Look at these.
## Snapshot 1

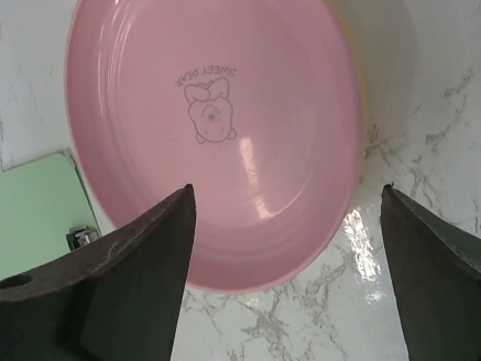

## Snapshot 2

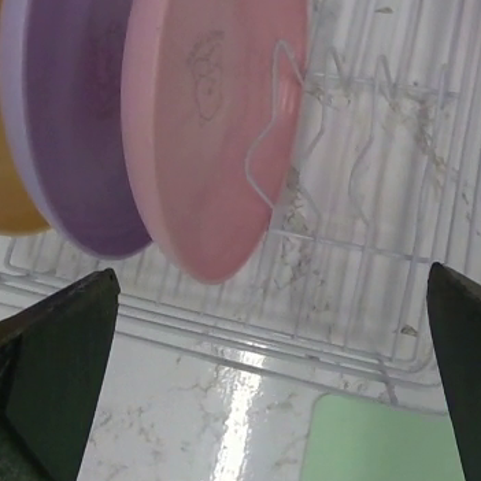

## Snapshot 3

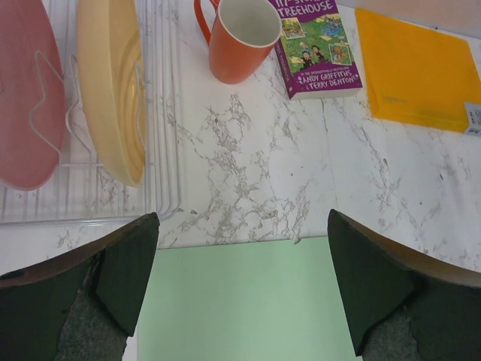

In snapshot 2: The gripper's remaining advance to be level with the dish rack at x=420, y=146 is 18.8cm.
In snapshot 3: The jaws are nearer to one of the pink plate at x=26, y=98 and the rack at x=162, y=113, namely the pink plate.
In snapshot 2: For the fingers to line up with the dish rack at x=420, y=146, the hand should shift 10.0cm to the right.
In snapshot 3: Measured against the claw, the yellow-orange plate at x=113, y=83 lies left.
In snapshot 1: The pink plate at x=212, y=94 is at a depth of 25.3cm.
